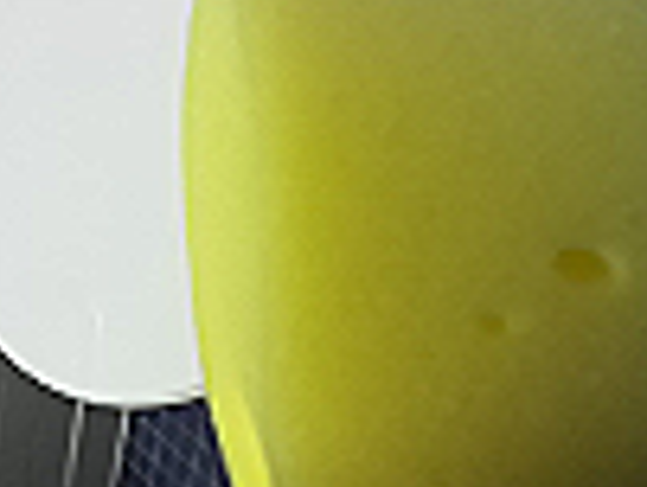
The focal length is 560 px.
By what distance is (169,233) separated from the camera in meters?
0.332

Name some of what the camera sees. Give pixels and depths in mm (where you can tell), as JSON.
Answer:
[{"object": "yellow sponge", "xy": [470, 246]}, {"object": "shut lid", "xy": [73, 169], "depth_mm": 391}]

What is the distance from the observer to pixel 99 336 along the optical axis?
36.5cm

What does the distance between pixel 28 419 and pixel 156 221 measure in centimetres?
79.9

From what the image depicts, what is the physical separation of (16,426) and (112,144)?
30.99 inches

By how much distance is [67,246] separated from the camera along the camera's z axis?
395 millimetres

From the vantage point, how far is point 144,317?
0.341 meters

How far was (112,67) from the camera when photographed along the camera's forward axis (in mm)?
353

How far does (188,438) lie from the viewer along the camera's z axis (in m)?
1.006

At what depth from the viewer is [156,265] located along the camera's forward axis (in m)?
0.339

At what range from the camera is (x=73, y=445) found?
1.028 m

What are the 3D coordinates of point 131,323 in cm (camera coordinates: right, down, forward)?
(-12.3, 5.1, 34.8)

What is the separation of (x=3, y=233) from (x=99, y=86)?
16.6 cm

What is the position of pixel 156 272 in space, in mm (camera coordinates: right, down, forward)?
(-103, 18, 339)

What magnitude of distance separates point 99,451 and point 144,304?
2.875 ft
